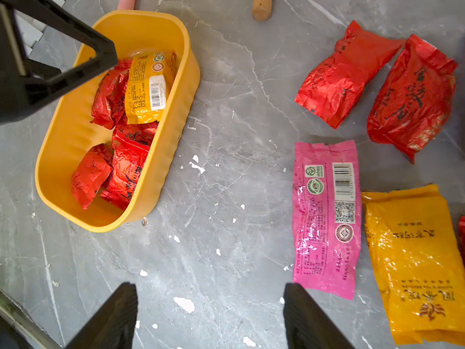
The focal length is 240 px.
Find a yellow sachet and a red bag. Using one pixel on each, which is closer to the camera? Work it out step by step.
Yellow sachet: at (416, 259), depth ≈ 18.4 cm
Red bag: at (331, 90), depth ≈ 23.8 cm
Compare the depths: 18.4 < 23.8
Closer: yellow sachet
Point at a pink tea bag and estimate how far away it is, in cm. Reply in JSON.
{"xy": [326, 191], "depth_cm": 21.2}
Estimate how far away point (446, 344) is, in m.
0.195
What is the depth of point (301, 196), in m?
0.220
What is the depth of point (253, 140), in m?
0.281
